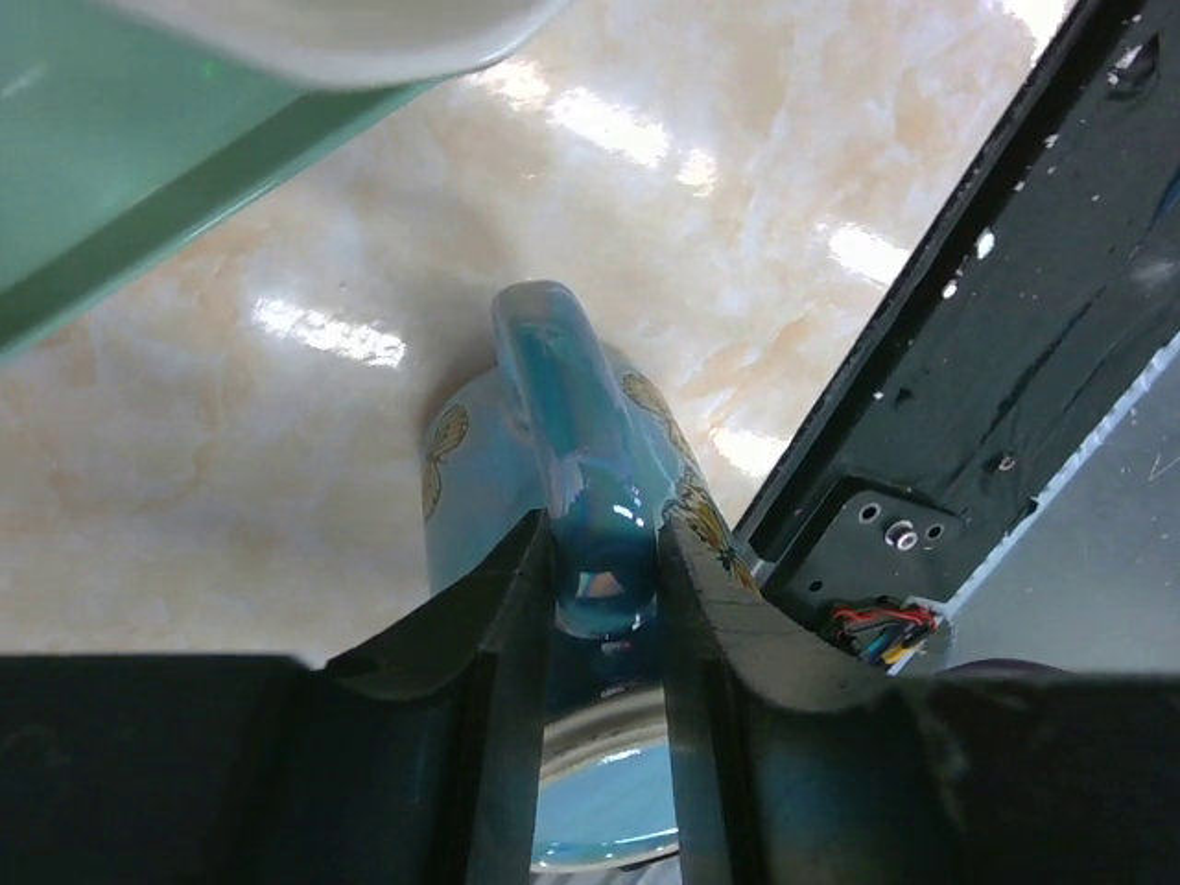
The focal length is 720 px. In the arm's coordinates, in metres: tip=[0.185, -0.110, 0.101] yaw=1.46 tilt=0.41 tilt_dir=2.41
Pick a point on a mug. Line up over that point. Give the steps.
Mug: at (566, 432)
Spot straight below the gripper: (604, 536)
Gap right in the image ≈ -0.007 m
Gap up in the image ≈ 0.025 m
Image right, in the arm's axes = (cos(yaw), sin(yaw)) = (cos(1.46), sin(1.46)) = (0.111, 0.994)
Image up, in the arm's axes = (-sin(yaw), cos(yaw)) = (-0.994, 0.111)
Move = gap right × image right + gap up × image up = -0.007 × (0.111, 0.994) + 0.025 × (-0.994, 0.111) = (-0.026, -0.004) m
New position = tip + move = (0.185, -0.110) + (-0.026, -0.004) = (0.159, -0.114) m
Length of the move = √((-0.026)² + (-0.004)²) = 0.026 m
Lined up before moving (within 0.02 m)? 0.026 ≥ 0.02, so no
